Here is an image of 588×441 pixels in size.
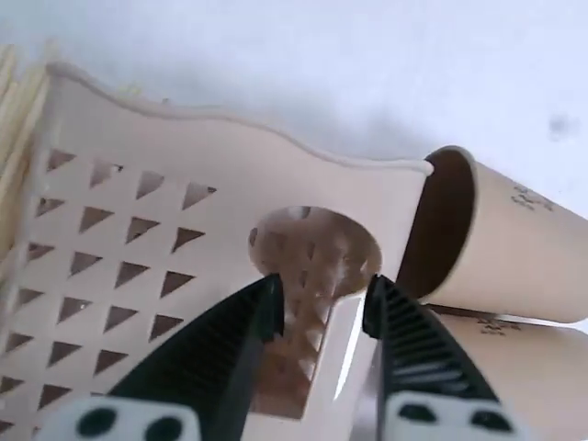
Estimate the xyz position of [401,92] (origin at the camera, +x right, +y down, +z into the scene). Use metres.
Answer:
(0.060, -0.066, 0.226)

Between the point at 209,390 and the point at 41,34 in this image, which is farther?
the point at 41,34

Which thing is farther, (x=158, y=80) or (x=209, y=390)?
(x=158, y=80)

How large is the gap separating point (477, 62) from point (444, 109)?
31 millimetres

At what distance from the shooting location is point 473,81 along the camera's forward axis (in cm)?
22.9

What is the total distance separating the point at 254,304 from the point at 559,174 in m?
0.209

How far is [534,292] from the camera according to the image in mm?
185

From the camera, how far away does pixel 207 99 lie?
218 millimetres

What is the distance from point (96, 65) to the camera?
21.1cm

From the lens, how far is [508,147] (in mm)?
233

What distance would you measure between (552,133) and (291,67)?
0.494ft

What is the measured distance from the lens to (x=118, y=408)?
0.075m

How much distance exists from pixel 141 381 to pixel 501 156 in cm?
21.9

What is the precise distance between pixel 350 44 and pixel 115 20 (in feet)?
0.395

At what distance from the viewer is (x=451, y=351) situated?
9.4cm

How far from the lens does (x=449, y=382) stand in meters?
0.085

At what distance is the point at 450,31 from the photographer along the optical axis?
22.5cm

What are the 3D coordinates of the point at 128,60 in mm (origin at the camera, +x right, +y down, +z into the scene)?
(-82, -78, 213)

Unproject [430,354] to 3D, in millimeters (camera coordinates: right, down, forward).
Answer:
(31, 31, 93)

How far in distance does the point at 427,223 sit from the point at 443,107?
6.5cm
